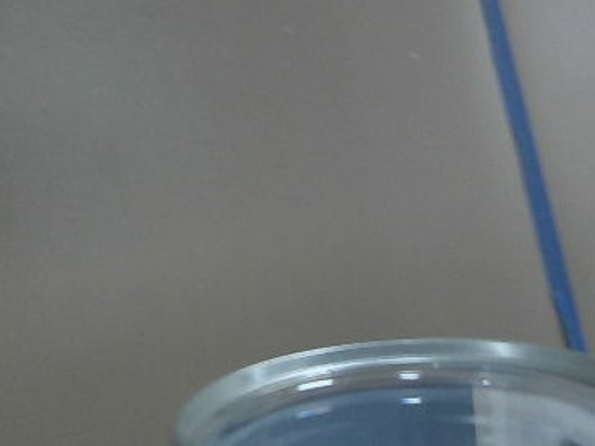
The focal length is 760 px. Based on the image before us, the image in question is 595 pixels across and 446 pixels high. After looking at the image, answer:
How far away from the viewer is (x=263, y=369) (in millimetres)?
215

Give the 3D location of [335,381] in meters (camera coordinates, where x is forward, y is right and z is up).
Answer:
(0.214, 0.011, -0.044)

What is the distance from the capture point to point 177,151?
0.977 ft

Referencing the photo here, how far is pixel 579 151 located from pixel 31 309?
0.230 meters

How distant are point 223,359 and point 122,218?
66mm

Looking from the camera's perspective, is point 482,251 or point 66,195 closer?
point 66,195

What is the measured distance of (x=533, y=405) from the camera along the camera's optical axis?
217 millimetres

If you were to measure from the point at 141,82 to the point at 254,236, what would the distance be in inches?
2.94

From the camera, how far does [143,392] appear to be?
0.938ft

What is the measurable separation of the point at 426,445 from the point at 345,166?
126mm

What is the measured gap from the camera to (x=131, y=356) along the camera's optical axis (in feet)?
0.941

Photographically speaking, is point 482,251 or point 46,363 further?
point 482,251

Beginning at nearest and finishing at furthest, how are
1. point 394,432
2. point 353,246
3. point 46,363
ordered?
point 394,432 < point 46,363 < point 353,246

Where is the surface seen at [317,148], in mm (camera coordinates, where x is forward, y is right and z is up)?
(306, 8, 30)

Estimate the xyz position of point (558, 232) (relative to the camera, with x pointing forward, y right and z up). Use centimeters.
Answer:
(31.6, 11.0, -0.4)

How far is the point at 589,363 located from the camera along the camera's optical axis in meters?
0.250

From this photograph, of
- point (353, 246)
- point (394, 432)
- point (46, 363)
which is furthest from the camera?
point (353, 246)

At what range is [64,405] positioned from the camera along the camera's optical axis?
0.923 ft

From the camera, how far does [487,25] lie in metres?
0.323

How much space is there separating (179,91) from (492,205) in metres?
0.136

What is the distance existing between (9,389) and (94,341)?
3.3 cm

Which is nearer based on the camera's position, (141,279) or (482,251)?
(141,279)

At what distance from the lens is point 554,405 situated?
22.0 cm
